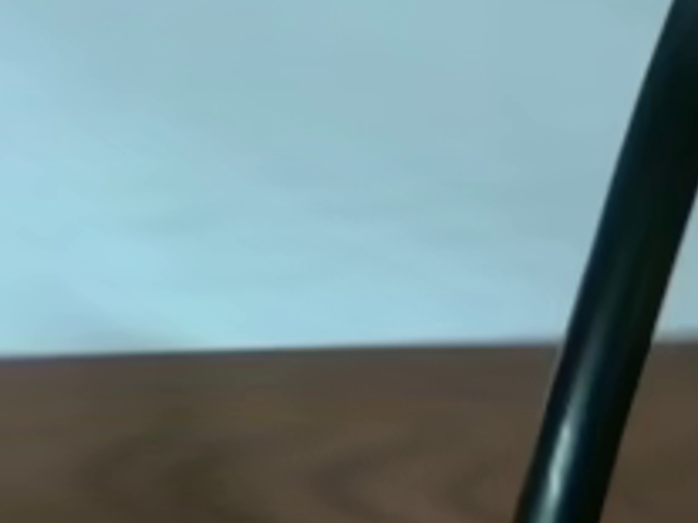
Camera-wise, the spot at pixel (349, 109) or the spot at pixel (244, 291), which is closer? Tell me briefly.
The spot at pixel (349, 109).

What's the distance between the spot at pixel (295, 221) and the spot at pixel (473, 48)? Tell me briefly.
Around 190 mm, point to point.

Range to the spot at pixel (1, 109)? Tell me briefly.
Roughly 668 mm.

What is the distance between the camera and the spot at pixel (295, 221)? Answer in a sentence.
That's 679 mm.

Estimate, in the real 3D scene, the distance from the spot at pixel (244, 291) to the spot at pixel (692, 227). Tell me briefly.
About 311 mm, straight-line.

